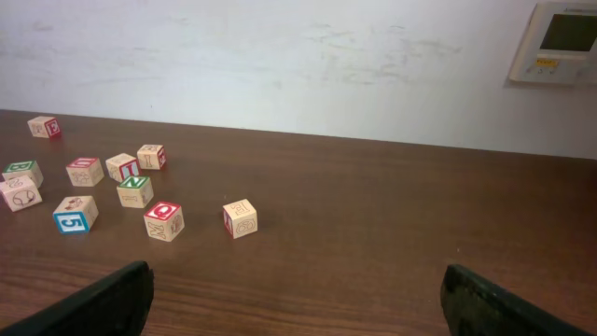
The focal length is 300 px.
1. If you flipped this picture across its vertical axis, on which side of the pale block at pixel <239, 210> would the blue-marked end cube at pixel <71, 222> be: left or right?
right
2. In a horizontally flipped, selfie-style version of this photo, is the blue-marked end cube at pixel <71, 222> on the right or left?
right
